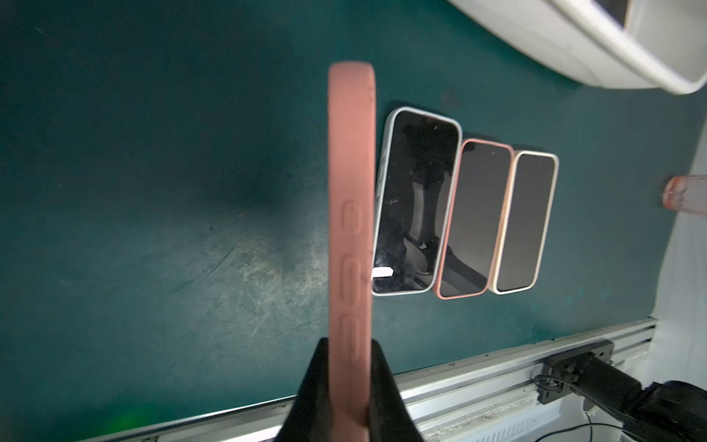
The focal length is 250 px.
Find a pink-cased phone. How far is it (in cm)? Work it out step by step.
Location: (352, 79)
Edge pixels: (329, 251), (372, 251)
Size in pixels = 372 - 329 = 43 px
True size ~ 1.1 cm
Distance from the camera = focal length * true size / size in pixels = 250 * 1.1 / 43 = 6.4 cm
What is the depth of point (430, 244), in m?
0.23
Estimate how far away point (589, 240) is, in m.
0.35
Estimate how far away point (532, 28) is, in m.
0.19
